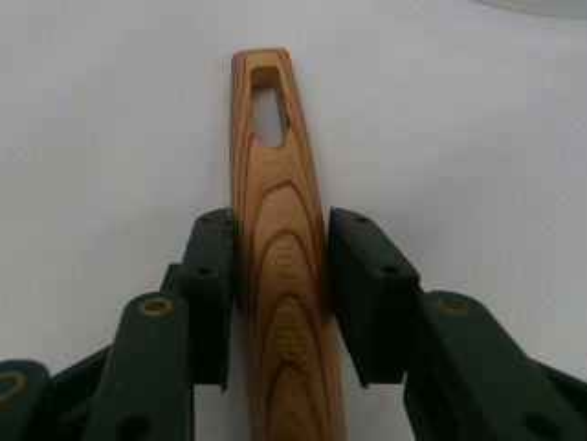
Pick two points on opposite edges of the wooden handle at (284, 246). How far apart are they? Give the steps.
True size: about 1.9 cm
Edges: (239, 250), (324, 243)
Apparent size = sqrt((324 - 239)^2 + (250 - 243)^2) = 85 px
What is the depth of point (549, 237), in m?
0.108
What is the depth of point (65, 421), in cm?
6.0
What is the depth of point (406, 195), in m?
0.110
